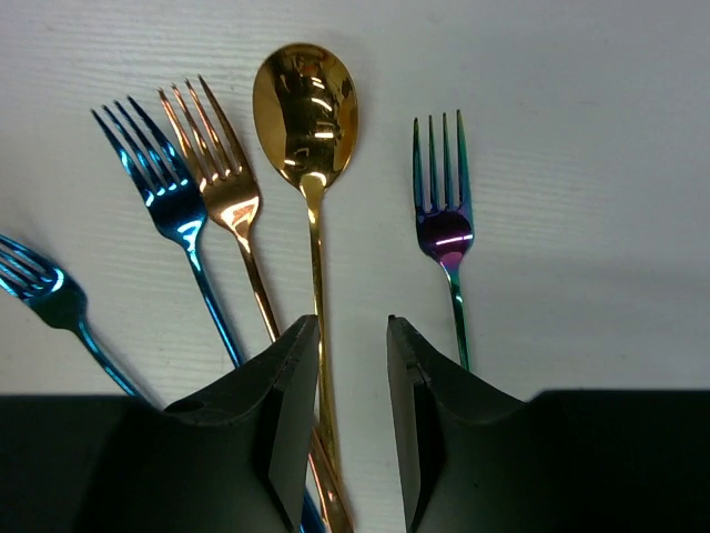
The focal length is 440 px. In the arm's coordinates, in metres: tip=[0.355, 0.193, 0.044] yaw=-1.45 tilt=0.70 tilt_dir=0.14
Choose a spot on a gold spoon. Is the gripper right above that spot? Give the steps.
Gold spoon: pixel (305, 100)
Where the gripper would land: (354, 299)
Offset right in the image: about -0.017 m
Offset up in the image: about 0.078 m
Image right, in the arm's axes = (cos(yaw), sin(yaw)) = (cos(-1.45), sin(-1.45)) = (0.121, -0.993)
Image up, in the arm's axes = (-sin(yaw), cos(yaw)) = (0.993, 0.121)
Move = offset right * image right + offset up * image up = -0.017 * (0.121, -0.993) + 0.078 * (0.993, 0.121) = (0.075, 0.026) m
Goal = tip + move = (0.355, 0.193) + (0.075, 0.026) = (0.430, 0.219) m
Distance to move = sqrt(0.075^2 + 0.026^2) = 0.079 m
Lined up (within 0.02 m)? 0.079 >= 0.02, so no
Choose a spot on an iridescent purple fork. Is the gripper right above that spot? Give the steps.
Iridescent purple fork: pixel (444, 211)
Where the gripper would land: (354, 299)
Offset right in the image: about 0.037 m
Offset up in the image: about 0.037 m
Image right, in the arm's axes = (cos(yaw), sin(yaw)) = (cos(-1.45), sin(-1.45)) = (0.121, -0.993)
Image up, in the arm's axes = (-sin(yaw), cos(yaw)) = (0.993, 0.121)
Move = offset right * image right + offset up * image up = 0.037 * (0.121, -0.993) + 0.037 * (0.993, 0.121) = (0.041, -0.032) m
Goal = tip + move = (0.355, 0.193) + (0.041, -0.032) = (0.396, 0.161) m
Distance to move = sqrt(0.041^2 + (-0.032)^2) = 0.052 m
Lined up (within 0.02 m)? 0.052 >= 0.02, so no
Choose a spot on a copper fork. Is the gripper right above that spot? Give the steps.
Copper fork: pixel (216, 167)
Where the gripper would land: (354, 299)
Offset right in the image: about -0.055 m
Offset up in the image: about 0.056 m
Image right, in the arm's axes = (cos(yaw), sin(yaw)) = (cos(-1.45), sin(-1.45)) = (0.121, -0.993)
Image up, in the arm's axes = (-sin(yaw), cos(yaw)) = (0.993, 0.121)
Move = offset right * image right + offset up * image up = -0.055 * (0.121, -0.993) + 0.056 * (0.993, 0.121) = (0.049, 0.061) m
Goal = tip + move = (0.355, 0.193) + (0.049, 0.061) = (0.404, 0.254) m
Distance to move = sqrt(0.049^2 + 0.061^2) = 0.078 m
Lined up (within 0.02 m)? 0.078 >= 0.02, so no
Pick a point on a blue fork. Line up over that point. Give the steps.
Blue fork: pixel (155, 178)
Where the gripper would land: (354, 299)
Offset right in the image: about -0.080 m
Offset up in the image: about 0.052 m
Image right, in the arm's axes = (cos(yaw), sin(yaw)) = (cos(-1.45), sin(-1.45)) = (0.121, -0.993)
Image up, in the arm's axes = (-sin(yaw), cos(yaw)) = (0.993, 0.121)
Move = offset right * image right + offset up * image up = -0.080 * (0.121, -0.993) + 0.052 * (0.993, 0.121) = (0.042, 0.086) m
Goal = tip + move = (0.355, 0.193) + (0.042, 0.086) = (0.397, 0.279) m
Distance to move = sqrt(0.042^2 + 0.086^2) = 0.096 m
Lined up already (within 0.02 m)? 0.096 >= 0.02, so no
